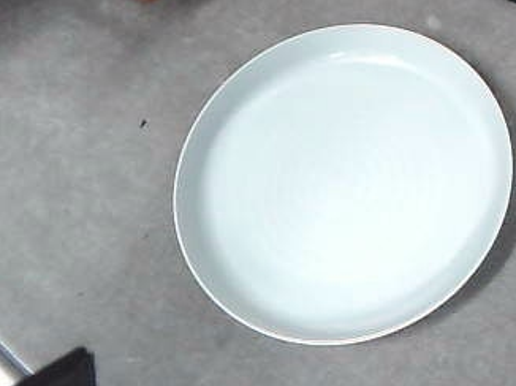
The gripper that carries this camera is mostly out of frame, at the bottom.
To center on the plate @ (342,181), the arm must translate right.
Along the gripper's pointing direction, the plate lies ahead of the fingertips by 26.6 cm.
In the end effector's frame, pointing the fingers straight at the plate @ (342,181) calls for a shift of 1.5 cm to the right and 6.2 cm down.
